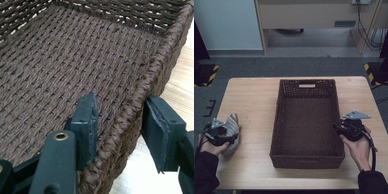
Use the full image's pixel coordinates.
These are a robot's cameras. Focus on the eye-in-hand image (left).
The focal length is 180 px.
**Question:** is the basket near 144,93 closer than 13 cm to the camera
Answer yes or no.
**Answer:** Yes.

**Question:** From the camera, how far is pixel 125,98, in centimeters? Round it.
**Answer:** Pixel 125,98 lies at roughly 21 cm from the camera.

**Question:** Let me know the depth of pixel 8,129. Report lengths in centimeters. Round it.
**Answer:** The depth of pixel 8,129 is 20 cm.

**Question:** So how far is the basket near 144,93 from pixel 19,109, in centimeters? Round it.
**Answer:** From the basket near 144,93 to pixel 19,109 it is 17 cm.

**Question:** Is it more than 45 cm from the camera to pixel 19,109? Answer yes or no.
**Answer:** No.

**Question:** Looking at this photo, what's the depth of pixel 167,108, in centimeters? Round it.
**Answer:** Looking through the camera, pixel 167,108 is about 8 cm away.

